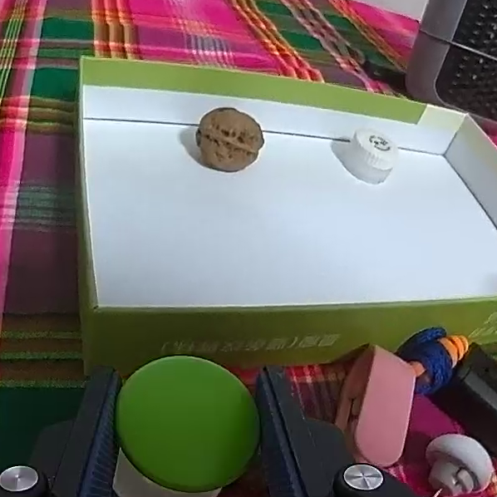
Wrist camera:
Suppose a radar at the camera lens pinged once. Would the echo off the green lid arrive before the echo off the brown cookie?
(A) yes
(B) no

(A)

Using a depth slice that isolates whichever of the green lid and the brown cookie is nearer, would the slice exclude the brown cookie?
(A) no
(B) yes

(B)

